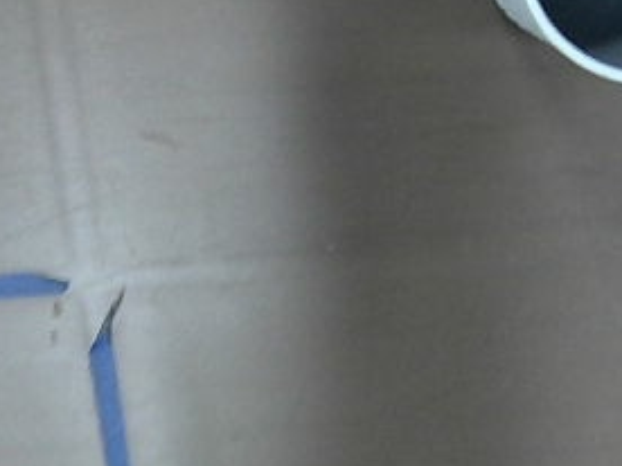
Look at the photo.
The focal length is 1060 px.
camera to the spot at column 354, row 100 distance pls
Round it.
around 39 cm

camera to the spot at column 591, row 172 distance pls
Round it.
around 40 cm

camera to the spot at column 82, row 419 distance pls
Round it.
around 44 cm

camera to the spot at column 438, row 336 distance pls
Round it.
around 42 cm

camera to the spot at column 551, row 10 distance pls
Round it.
around 38 cm

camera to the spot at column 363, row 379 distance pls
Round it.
around 43 cm

